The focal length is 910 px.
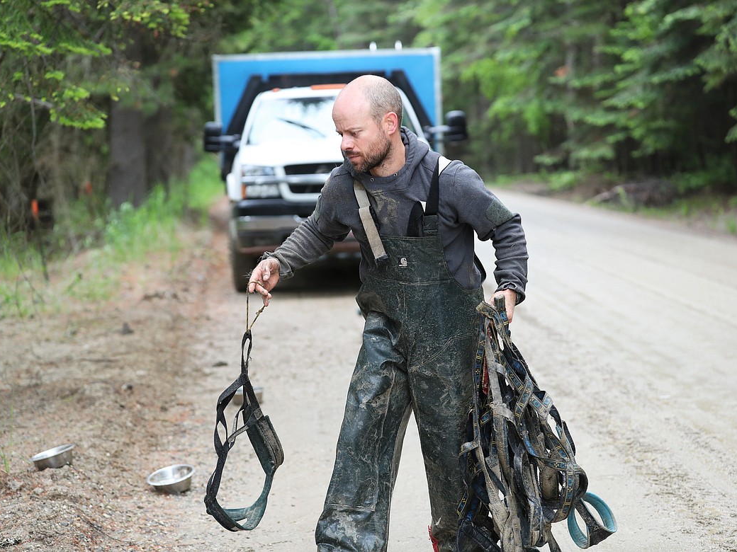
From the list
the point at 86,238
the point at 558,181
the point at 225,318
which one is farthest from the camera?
the point at 558,181

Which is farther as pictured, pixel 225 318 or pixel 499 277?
pixel 225 318

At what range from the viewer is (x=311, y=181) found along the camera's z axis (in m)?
10.4

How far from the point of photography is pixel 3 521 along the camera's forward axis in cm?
412

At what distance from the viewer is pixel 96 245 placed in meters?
14.4

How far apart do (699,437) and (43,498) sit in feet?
12.2

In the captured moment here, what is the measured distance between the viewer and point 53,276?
12.1 meters

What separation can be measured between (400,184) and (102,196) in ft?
46.8

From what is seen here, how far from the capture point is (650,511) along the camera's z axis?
174 inches

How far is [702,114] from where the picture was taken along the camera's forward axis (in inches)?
862

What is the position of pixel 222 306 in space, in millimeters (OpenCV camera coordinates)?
(-1727, 357, 10772)

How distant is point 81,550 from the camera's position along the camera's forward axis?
156 inches

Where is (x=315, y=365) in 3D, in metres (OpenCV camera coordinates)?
(-0.45, 0.77, 7.78)

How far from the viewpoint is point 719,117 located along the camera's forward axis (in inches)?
866

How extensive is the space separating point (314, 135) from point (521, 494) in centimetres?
798

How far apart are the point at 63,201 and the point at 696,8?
11.3 metres

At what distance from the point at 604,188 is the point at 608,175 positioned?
5.47 ft

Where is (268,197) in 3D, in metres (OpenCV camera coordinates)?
(-1.15, -0.91, 10.54)

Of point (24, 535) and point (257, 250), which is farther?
point (257, 250)

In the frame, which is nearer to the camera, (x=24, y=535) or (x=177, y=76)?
(x=24, y=535)

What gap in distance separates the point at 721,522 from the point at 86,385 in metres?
4.43

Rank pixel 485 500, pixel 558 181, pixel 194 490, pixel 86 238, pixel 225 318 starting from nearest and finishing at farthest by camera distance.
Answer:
pixel 485 500 < pixel 194 490 < pixel 225 318 < pixel 86 238 < pixel 558 181

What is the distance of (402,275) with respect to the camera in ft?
11.7
